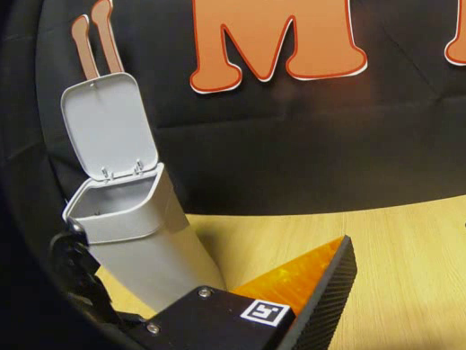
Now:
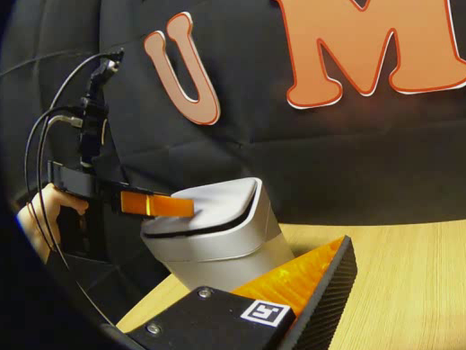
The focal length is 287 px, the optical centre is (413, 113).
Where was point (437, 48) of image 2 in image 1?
[334, 36]
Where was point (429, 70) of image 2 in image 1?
[324, 57]
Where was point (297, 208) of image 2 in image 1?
[199, 193]
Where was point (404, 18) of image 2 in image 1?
[304, 6]
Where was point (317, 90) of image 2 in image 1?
[218, 75]
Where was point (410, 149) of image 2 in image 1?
[305, 137]
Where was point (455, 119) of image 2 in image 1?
[349, 107]
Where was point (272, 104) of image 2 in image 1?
[177, 89]
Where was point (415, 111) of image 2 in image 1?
[311, 97]
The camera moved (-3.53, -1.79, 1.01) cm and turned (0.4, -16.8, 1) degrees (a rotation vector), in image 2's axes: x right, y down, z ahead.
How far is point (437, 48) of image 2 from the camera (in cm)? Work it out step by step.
Same point in image 1: (334, 36)
Lens distortion: too large to triangulate
Estimated depth ≈ 42.4 cm
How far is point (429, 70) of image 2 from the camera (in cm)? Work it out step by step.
Same point in image 1: (324, 57)
Lens distortion: too large to triangulate
Estimated depth ≈ 43.7 cm
